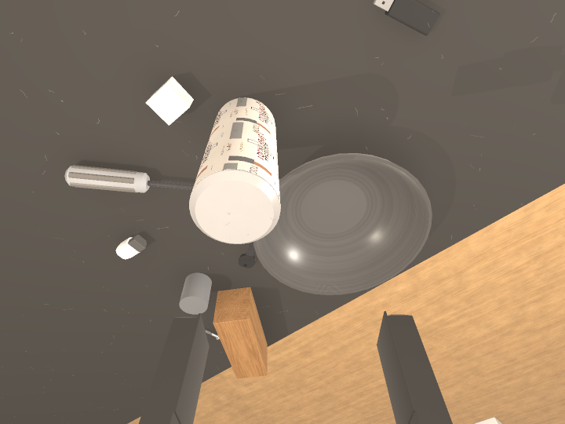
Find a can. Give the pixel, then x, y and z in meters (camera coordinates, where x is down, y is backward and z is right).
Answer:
(238, 175), at (-0.020, -0.181, -0.023)

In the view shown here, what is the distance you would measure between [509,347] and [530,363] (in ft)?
0.804

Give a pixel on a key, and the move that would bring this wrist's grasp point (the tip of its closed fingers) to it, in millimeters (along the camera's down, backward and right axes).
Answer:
(248, 257), offset (11, -271, -43)

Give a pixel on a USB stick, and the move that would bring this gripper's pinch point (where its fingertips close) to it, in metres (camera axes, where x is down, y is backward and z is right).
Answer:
[410,13], offset (-0.187, -0.126, 0.091)

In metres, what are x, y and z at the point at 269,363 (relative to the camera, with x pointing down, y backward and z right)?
(0.755, -1.681, -0.065)

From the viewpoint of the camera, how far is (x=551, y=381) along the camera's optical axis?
190.7 centimetres

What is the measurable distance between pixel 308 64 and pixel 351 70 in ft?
0.121

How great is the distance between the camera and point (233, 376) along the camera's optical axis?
174.1 centimetres

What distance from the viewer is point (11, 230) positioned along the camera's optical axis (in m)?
0.360

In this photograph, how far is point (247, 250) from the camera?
38.8cm

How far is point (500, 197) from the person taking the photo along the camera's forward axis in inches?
14.17

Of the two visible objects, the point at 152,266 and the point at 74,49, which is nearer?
the point at 74,49

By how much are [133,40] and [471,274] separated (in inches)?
57.32

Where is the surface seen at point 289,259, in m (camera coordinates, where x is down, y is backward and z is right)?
(0.052, -0.366, 0.008)

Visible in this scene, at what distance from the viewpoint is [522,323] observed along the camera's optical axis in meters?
1.570

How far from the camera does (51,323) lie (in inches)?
17.83

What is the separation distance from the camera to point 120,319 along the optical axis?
45.4 centimetres

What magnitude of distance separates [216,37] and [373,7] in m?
0.121

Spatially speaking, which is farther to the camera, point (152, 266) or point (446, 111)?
point (152, 266)

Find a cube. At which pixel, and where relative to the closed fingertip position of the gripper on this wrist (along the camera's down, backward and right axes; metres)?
[170,101], offset (-0.128, -0.143, -0.091)

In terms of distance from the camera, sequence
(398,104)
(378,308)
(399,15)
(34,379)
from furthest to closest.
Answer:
(378,308) > (34,379) > (398,104) > (399,15)

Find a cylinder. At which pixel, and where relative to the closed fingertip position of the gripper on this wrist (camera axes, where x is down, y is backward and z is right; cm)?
(195, 294), offset (5.1, -26.2, -10.2)

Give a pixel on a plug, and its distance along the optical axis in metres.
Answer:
(131, 246), 0.362 metres
